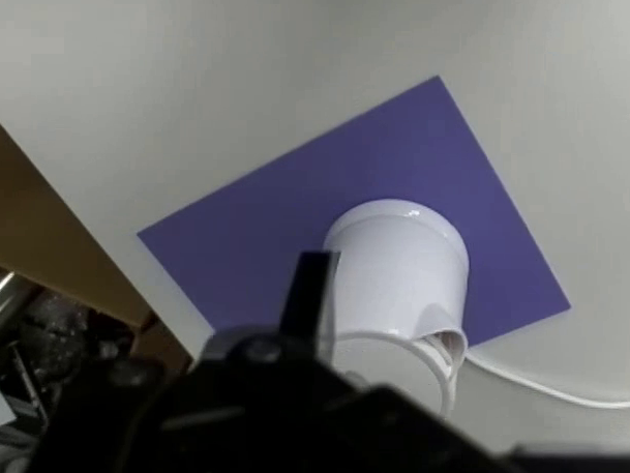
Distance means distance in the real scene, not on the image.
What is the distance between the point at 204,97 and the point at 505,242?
291 millimetres

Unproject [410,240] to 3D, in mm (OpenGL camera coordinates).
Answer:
(78, -3, -616)

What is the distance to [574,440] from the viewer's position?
772 mm

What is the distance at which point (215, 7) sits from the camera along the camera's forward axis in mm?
609

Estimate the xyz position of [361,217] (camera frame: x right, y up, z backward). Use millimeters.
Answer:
(41, 17, -660)

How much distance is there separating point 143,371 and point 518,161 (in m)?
0.555

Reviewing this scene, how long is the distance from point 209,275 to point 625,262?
1.274ft

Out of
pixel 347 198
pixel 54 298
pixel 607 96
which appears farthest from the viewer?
pixel 54 298

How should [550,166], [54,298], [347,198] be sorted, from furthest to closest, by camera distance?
[54,298], [347,198], [550,166]

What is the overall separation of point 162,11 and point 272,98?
0.362 ft

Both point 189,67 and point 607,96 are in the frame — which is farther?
point 189,67

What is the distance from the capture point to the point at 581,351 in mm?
711

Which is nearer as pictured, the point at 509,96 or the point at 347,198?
the point at 509,96

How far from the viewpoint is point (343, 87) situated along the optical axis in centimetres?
62.2

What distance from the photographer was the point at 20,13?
2.127 feet

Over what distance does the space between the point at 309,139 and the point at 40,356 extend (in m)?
0.864

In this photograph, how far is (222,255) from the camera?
733 millimetres

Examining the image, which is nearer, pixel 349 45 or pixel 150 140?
pixel 349 45

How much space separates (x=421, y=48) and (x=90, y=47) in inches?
10.90

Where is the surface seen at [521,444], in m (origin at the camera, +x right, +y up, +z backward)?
(0.217, -0.218, -0.788)

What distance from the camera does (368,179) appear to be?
0.661 metres

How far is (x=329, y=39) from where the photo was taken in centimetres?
60.4

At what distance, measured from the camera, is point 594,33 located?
55.9cm
